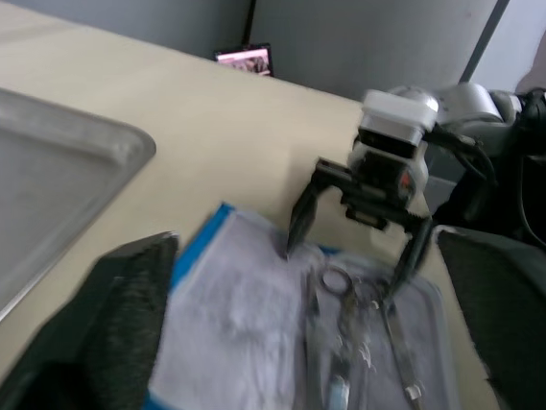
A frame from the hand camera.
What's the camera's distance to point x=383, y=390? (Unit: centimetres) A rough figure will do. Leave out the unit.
20

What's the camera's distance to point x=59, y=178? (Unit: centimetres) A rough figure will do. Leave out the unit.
30

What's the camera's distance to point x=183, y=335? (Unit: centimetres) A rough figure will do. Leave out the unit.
20

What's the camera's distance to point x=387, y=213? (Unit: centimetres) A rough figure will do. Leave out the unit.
29

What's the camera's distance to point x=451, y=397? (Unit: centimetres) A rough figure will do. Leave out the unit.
20

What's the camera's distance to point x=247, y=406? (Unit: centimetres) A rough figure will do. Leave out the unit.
18

